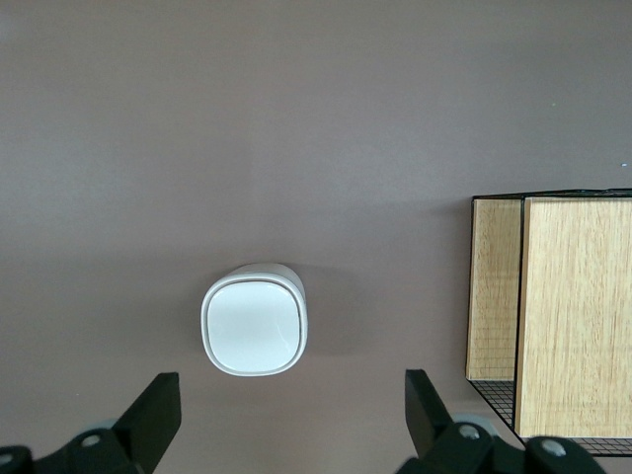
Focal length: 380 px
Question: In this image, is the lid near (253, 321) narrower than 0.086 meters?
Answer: no

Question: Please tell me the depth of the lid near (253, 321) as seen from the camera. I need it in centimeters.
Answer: 47.4

